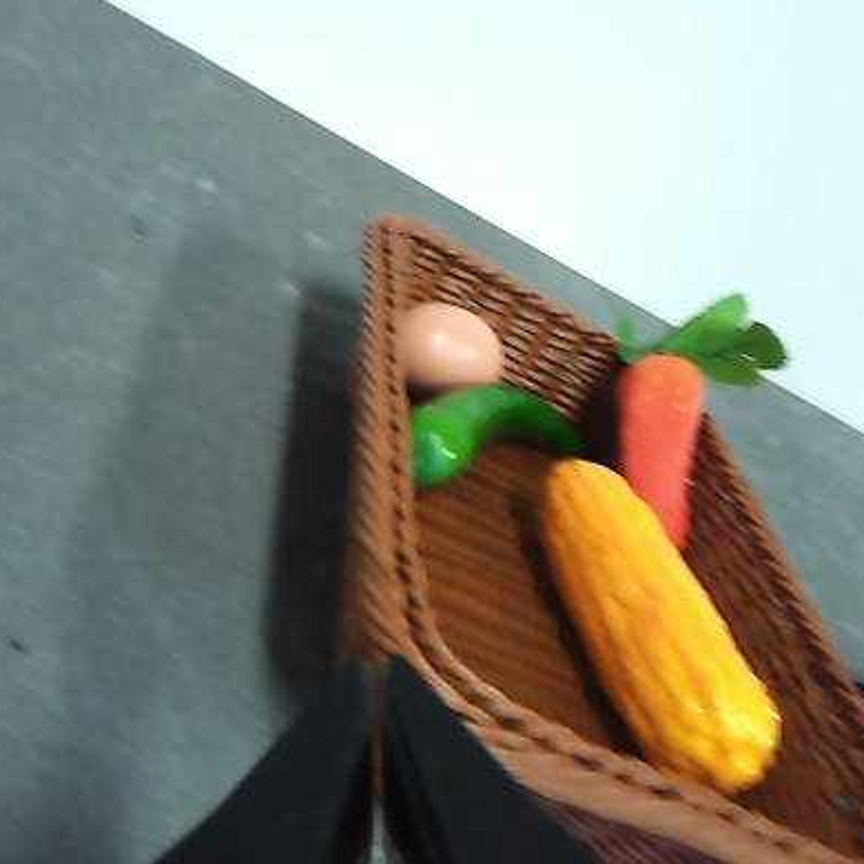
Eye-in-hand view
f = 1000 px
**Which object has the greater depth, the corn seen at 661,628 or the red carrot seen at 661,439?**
the red carrot

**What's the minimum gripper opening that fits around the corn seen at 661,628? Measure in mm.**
43 millimetres

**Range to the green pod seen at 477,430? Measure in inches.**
15.5 inches

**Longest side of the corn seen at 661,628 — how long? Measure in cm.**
13.3 centimetres

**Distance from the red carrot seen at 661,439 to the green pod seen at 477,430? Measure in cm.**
9.5 centimetres

